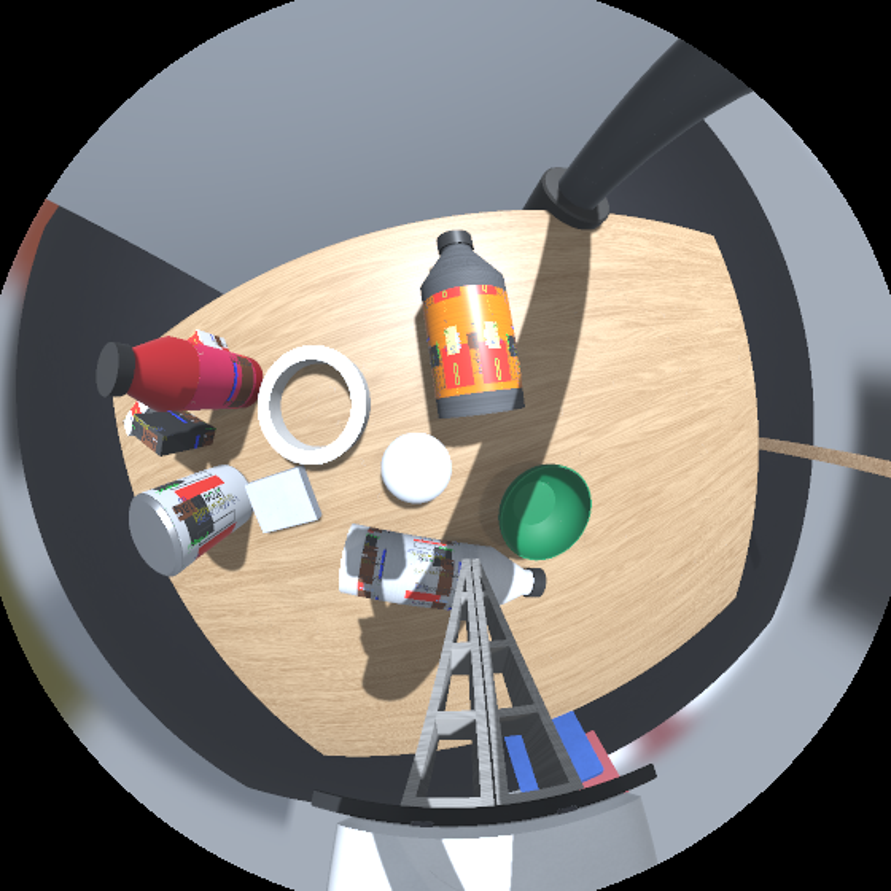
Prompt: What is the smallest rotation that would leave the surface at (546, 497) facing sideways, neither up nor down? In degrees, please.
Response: 88

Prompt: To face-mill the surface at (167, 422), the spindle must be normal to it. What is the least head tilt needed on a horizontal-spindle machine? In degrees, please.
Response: 0

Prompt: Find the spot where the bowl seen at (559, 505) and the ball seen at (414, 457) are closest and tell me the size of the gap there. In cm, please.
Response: 4.9

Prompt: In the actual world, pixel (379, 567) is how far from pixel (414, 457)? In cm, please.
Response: 9.0

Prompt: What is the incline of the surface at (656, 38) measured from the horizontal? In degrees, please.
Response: 90

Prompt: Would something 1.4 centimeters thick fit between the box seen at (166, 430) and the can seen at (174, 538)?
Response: Yes.

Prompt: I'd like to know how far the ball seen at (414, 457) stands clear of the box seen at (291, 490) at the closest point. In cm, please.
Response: 7.5

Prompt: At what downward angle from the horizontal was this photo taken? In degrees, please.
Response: 81

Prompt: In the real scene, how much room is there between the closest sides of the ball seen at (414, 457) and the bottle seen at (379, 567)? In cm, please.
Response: 3.2

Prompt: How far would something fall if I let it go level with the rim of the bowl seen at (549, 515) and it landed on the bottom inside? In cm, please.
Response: 3.4

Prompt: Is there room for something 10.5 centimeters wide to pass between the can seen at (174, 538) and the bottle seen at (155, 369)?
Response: No.

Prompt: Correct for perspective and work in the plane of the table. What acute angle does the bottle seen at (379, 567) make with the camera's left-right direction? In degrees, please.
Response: 12

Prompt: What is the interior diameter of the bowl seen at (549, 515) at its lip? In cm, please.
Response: 8.7

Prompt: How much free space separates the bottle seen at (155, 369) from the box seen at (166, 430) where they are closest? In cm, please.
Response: 3.2

